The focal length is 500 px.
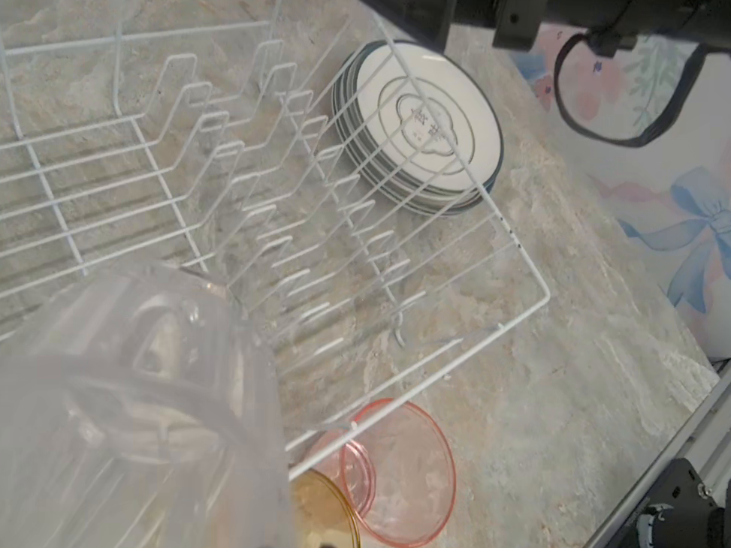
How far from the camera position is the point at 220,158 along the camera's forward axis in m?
0.446

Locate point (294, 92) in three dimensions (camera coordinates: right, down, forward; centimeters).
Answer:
(-7.8, -17.4, 51.9)

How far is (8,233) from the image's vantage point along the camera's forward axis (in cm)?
33.1

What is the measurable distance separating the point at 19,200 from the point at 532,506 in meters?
0.492

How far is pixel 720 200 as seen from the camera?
2.240 feet

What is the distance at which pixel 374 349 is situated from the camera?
452 mm

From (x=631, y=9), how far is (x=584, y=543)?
442 mm

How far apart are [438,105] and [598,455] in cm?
37.6

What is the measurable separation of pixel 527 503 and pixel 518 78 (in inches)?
20.23

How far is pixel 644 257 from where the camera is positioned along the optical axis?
30.06 inches

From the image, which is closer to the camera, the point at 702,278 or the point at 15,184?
the point at 15,184

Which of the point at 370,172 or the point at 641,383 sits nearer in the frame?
the point at 370,172

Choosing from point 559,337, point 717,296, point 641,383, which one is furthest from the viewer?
point 717,296

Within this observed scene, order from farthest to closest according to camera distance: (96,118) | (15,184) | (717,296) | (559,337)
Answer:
(717,296) > (559,337) > (96,118) > (15,184)

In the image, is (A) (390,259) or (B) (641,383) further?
(B) (641,383)

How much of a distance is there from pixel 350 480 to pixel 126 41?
1.354 feet

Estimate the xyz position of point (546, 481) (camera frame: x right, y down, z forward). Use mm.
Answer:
(162, 180, 493)

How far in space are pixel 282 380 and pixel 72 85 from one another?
293 mm

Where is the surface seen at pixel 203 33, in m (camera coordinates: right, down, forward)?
(-0.165, -0.225, 0.492)

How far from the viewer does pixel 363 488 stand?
1.309 ft

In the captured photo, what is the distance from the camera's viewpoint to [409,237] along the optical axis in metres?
0.515

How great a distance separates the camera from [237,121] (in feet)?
1.538

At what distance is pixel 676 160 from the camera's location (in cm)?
70.0
